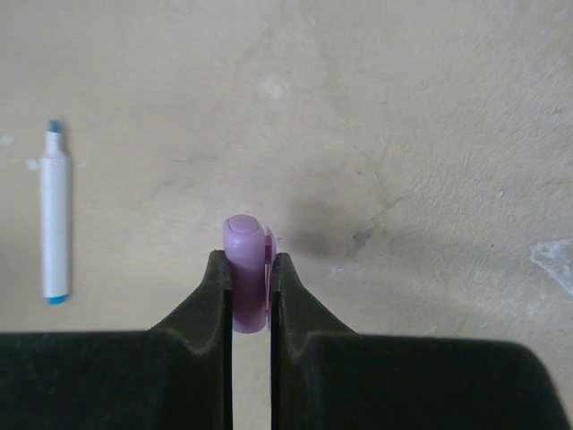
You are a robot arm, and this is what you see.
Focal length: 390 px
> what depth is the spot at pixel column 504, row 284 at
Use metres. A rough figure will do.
0.16 metres
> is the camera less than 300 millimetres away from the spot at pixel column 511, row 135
yes
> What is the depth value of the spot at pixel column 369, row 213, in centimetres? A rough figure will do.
17 centimetres
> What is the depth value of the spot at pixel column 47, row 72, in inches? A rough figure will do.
8 inches
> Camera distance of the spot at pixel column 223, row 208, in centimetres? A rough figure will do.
19 centimetres
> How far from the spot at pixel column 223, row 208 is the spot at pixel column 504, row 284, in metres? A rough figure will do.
0.13 metres
